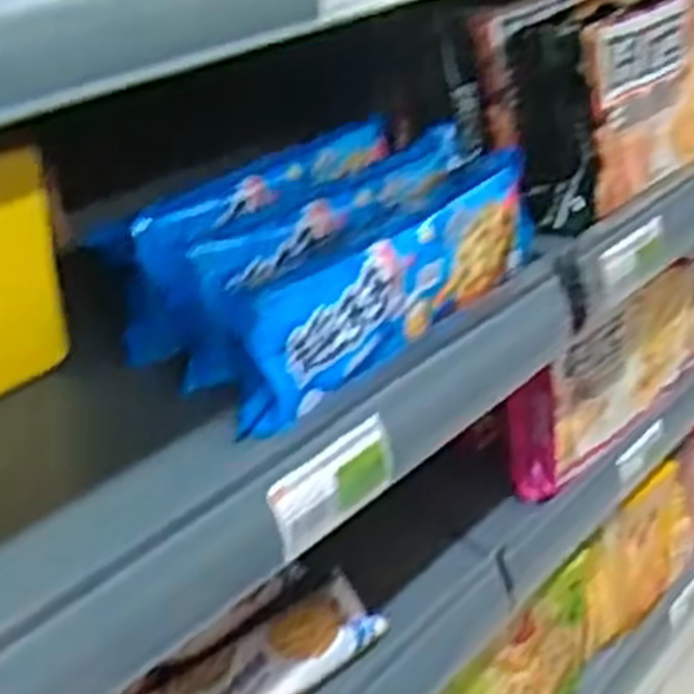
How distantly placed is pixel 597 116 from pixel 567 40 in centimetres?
4.8

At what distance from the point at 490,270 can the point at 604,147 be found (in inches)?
4.80

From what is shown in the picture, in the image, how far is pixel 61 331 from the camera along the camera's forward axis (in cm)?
55.3

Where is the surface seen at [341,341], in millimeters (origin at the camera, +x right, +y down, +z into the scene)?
(-2, -2, 530)

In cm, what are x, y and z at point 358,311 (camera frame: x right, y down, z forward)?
(0.6, -1.7, 53.3)

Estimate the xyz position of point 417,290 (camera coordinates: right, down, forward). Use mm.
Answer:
(36, -29, 566)

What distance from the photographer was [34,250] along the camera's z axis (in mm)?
510

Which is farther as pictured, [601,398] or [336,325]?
[601,398]

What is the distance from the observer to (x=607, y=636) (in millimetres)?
1007

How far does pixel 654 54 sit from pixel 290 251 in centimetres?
28.1

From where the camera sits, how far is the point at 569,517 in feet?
2.831

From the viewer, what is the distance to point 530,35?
2.216 ft

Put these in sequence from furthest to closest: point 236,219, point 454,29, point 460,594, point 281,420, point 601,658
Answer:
point 601,658 → point 460,594 → point 454,29 → point 236,219 → point 281,420

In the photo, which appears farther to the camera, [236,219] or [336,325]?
[236,219]

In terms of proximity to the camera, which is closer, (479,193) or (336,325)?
(336,325)

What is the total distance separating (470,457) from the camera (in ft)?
2.913

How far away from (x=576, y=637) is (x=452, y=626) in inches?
9.46

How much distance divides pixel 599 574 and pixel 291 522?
553 mm

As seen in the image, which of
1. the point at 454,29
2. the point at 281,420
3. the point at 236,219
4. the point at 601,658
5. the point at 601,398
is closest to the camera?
the point at 281,420

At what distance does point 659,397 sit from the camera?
0.932 metres

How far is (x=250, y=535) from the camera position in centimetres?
49.4

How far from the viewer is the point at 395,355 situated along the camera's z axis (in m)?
0.561

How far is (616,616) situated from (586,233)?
1.560 ft
